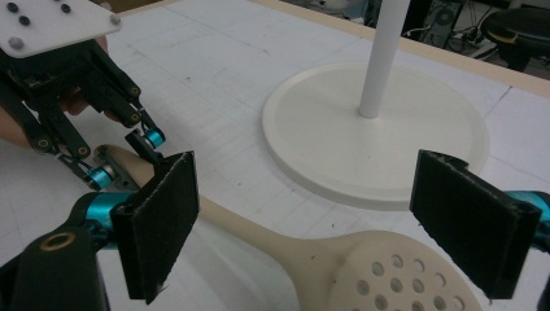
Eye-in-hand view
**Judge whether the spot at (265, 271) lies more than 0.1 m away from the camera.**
Yes.

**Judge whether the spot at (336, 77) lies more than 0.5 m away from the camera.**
No.

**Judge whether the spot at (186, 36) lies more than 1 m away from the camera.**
No.

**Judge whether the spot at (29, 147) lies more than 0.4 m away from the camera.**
No.

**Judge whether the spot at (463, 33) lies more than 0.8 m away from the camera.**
Yes.

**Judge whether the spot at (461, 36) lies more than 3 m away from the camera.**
No.

